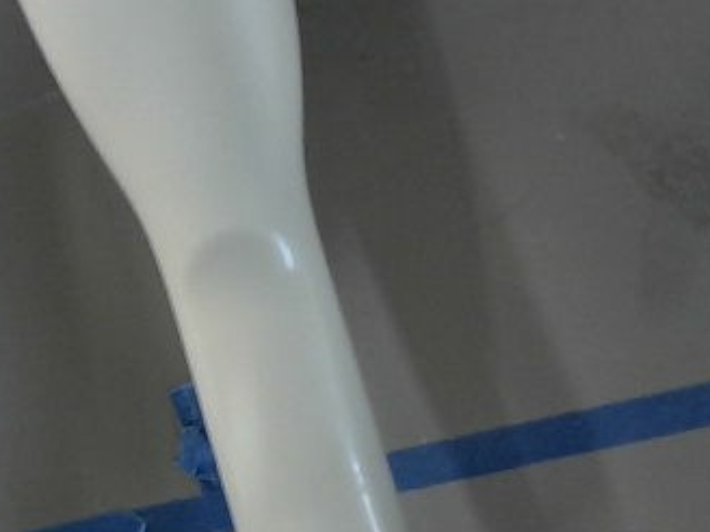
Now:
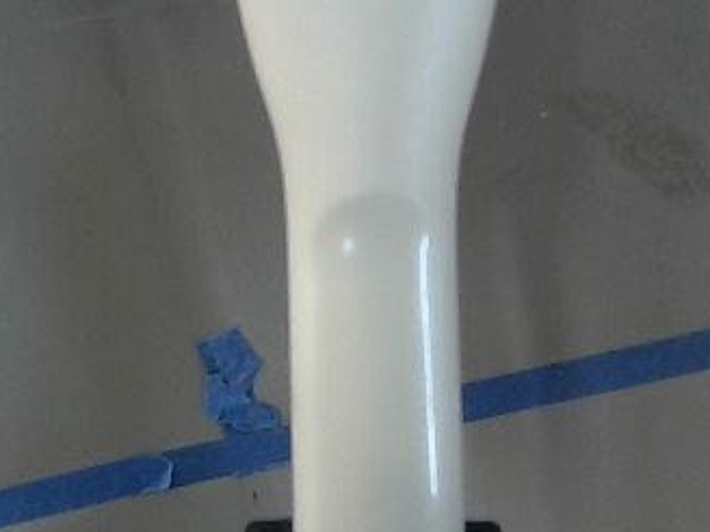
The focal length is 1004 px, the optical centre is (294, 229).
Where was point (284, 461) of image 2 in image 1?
hidden
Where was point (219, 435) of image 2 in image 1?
[197, 492]
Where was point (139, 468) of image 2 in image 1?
[109, 527]
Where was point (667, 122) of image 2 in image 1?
[701, 145]
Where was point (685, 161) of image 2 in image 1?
out of view
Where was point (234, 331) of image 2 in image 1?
hidden
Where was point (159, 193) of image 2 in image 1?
[125, 228]
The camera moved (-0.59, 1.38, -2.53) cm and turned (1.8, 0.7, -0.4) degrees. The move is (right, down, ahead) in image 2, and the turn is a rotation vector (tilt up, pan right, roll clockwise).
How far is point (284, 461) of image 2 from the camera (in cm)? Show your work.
Match in image 1: hidden, so can't triangulate
Estimated depth ~ 24.0 cm
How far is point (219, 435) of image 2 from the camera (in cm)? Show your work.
Match in image 1: (197, 492)
Lens distortion: small
Corrected for the turn = (197, 492) rotated by (-1.8, -0.7, 0.4) degrees = (182, 526)
Disparity in y = 526 - 435 = 91 px
Pixels from centre = 526 - 229 = 297 px
Depth = (focal length * move down - pixels from centre * move ahead) / disparity = (1004 * 1.38 - 297 * (-2.53)) / 91 = (1385.52 - (-751.41)) / 91 = 2136.93 / 91 = 23.5 cm
